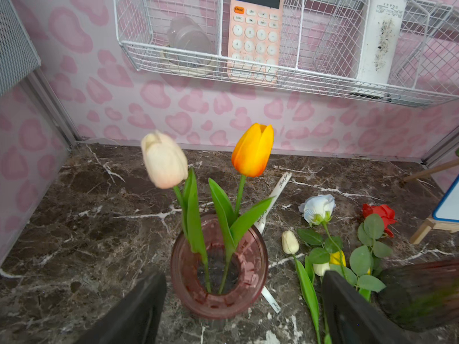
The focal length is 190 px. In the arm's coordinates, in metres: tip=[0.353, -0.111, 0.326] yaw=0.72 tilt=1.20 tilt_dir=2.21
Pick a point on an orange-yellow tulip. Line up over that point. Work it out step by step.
Orange-yellow tulip: pixel (254, 146)
Spot straight below the gripper: (206, 331)
Offset right in the picture ≈ 0.009 m
Offset up in the picture ≈ 0.095 m
Picture right, in the arm's axes = (cos(yaw), sin(yaw)) = (cos(0.72), sin(0.72)) = (0.752, 0.659)
Picture up, in the arm's axes = (-sin(yaw), cos(yaw)) = (-0.659, 0.752)
Move = offset right × picture right + offset up × picture up = 0.009 × (0.752, 0.659) + 0.095 × (-0.659, 0.752) = (-0.056, 0.077) m
Target = tip + move = (0.353, -0.111) + (-0.056, 0.077) = (0.297, -0.034) m
Length of the move = √((-0.056)² + 0.077²) = 0.095 m
Lined up already (within 0.02 m)? 0.095 ≥ 0.02, so no
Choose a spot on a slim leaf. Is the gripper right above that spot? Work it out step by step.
Slim leaf: pixel (244, 221)
Spot straight below the gripper: (206, 331)
Offset right in the picture ≈ 0.016 m
Offset up in the picture ≈ 0.070 m
Picture right, in the arm's axes = (cos(yaw), sin(yaw)) = (cos(0.72), sin(0.72)) = (0.752, 0.659)
Picture up, in the arm's axes = (-sin(yaw), cos(yaw)) = (-0.659, 0.752)
Move = offset right × picture right + offset up × picture up = 0.016 × (0.752, 0.659) + 0.070 × (-0.659, 0.752) = (-0.034, 0.063) m
Target = tip + move = (0.353, -0.111) + (-0.034, 0.063) = (0.319, -0.048) m
Length of the move = √((-0.034)² + 0.063²) = 0.072 m
Lined up (within 0.02 m)? 0.072 ≥ 0.02, so no
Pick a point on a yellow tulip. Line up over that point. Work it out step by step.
Yellow tulip: pixel (334, 257)
Spot straight below the gripper: (206, 331)
Offset right in the picture ≈ 0.254 m
Offset up in the picture ≈ 0.119 m
Picture right, in the arm's axes = (cos(yaw), sin(yaw)) = (cos(0.72), sin(0.72)) = (0.752, 0.659)
Picture up, in the arm's axes = (-sin(yaw), cos(yaw)) = (-0.659, 0.752)
Move = offset right × picture right + offset up × picture up = 0.254 × (0.752, 0.659) + 0.119 × (-0.659, 0.752) = (0.113, 0.257) m
Target = tip + move = (0.353, -0.111) + (0.113, 0.257) = (0.466, 0.146) m
Length of the move = √(0.113² + 0.257²) = 0.281 m
Lined up already (within 0.02 m)? 0.281 ≥ 0.02, so no
